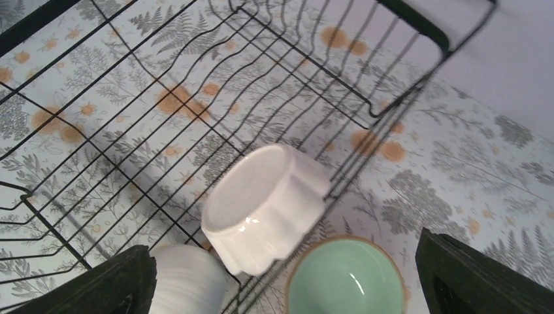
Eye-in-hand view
Do you think the scalloped white bowl located at <264, 206> or the mint-green bowl located at <346, 278> is closer to the camera? Return JSON.
Answer: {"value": "scalloped white bowl"}
How far off is the spot at <185, 154> from whoever took this picture? (in meters) No need to be exact. Return JSON.
Answer: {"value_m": 0.38}
What's the as-the-crow-flies distance from the scalloped white bowl located at <264, 206> to the mint-green bowl located at <346, 278>? (in meters) No need to be exact. Return JSON.
Answer: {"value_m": 0.16}
distance the spot at <159, 277> and the spot at <185, 154>
(in meters) No need to be exact. Return JSON.
Answer: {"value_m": 0.18}
Looking at this photo, what's the depth of the spot at <219, 292>? (in meters) No need to be exact. Return JSON.
Answer: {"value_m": 0.25}
